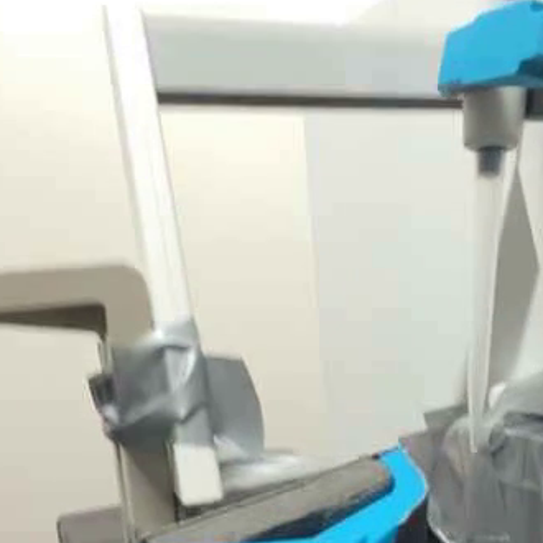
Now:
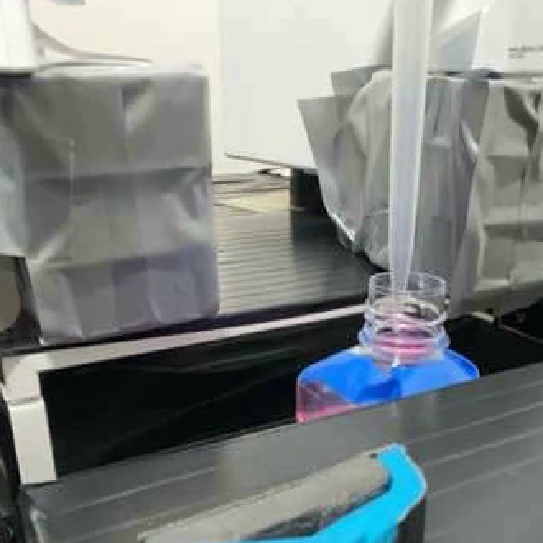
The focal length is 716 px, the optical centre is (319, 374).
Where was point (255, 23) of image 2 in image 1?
[352, 365]
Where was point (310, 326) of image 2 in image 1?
out of view
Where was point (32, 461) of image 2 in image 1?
out of view
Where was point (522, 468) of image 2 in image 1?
out of view
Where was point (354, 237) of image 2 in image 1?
out of view
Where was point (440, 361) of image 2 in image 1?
out of view
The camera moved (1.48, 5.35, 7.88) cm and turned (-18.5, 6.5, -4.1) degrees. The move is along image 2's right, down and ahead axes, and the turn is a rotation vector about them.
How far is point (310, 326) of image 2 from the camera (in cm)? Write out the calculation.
Match in image 1: out of view, so can't triangulate
Depth ≈ 40.2 cm
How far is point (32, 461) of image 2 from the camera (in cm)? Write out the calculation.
Match in image 1: out of view, so can't triangulate
Depth ≈ 33.7 cm
